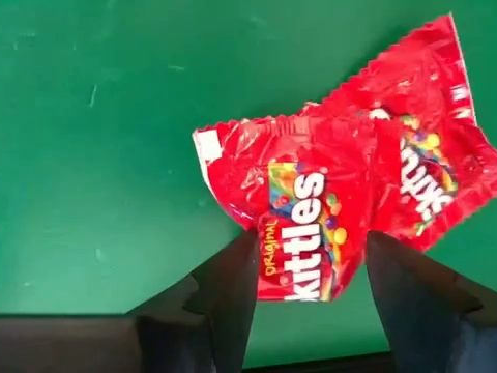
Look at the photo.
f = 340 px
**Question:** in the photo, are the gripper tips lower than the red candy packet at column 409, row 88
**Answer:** yes

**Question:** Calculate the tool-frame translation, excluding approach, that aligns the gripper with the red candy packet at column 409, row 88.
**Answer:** 31 millimetres right / 49 millimetres up

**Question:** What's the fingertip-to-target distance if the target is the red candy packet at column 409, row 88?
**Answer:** 61 millimetres

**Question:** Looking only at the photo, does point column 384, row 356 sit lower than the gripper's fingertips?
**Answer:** yes

